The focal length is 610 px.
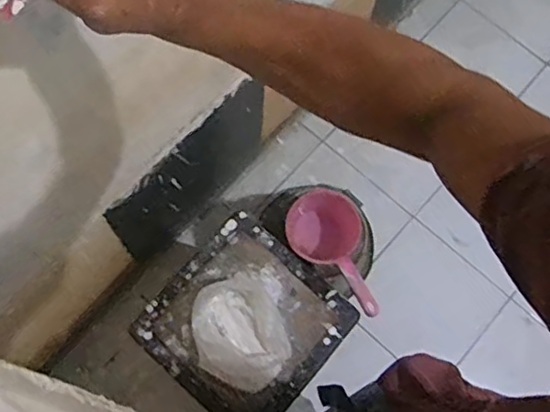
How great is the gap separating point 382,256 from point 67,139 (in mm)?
863

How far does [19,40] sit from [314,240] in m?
0.739

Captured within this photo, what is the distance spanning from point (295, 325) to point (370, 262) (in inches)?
16.55

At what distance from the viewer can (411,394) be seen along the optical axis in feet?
1.810

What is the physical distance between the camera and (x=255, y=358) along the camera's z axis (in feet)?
3.129

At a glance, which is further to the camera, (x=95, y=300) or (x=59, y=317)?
(x=95, y=300)

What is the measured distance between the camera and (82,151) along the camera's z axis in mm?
773

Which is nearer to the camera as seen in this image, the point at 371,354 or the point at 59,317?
the point at 59,317

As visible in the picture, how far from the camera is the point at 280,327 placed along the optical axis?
3.289 ft

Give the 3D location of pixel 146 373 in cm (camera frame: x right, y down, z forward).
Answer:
(-28.1, 36.7, 133.0)

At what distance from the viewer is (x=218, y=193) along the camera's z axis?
1461 millimetres

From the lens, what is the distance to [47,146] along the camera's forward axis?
70.4cm

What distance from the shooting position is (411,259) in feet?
4.531

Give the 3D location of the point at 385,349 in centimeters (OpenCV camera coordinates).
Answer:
(25.1, 32.7, 139.9)

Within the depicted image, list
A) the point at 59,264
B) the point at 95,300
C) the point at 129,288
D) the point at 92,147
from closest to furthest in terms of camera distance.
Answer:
the point at 92,147, the point at 59,264, the point at 95,300, the point at 129,288

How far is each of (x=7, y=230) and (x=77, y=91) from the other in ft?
0.676

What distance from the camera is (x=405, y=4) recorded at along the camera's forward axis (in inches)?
63.02

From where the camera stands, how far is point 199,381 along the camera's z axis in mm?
1010

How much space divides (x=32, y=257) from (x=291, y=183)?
0.724m

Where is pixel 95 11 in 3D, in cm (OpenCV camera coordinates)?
(-11.6, -12.6, 39.0)

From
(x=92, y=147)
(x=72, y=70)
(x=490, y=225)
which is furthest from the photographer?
(x=92, y=147)

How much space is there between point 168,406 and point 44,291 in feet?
1.542

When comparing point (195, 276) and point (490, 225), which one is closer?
point (490, 225)
